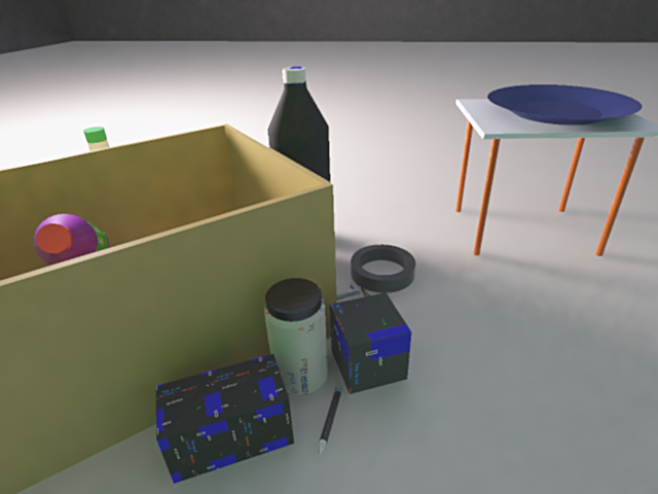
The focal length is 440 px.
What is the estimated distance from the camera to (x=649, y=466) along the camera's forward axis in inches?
16.70

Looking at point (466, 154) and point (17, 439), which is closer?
point (17, 439)

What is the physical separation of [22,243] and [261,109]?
1.14 metres

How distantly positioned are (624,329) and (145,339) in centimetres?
59.6

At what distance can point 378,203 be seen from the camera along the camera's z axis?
92.6cm

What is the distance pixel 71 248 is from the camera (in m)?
0.46

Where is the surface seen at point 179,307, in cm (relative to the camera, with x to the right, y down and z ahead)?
(-14.9, 6.0, 43.4)

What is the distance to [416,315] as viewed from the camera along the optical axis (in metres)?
0.62

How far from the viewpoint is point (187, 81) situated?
2.09 m

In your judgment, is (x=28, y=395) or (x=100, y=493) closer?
(x=28, y=395)

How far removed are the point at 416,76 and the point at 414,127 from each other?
78.3 centimetres

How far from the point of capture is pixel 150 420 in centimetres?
47.6

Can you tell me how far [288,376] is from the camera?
48.8cm

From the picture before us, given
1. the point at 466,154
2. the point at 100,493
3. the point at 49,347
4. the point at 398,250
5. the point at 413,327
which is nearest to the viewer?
the point at 49,347

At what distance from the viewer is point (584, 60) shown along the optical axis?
223.7 centimetres

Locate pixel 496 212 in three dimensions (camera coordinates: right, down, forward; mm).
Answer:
(335, -69, 875)

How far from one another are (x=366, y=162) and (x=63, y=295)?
2.848ft
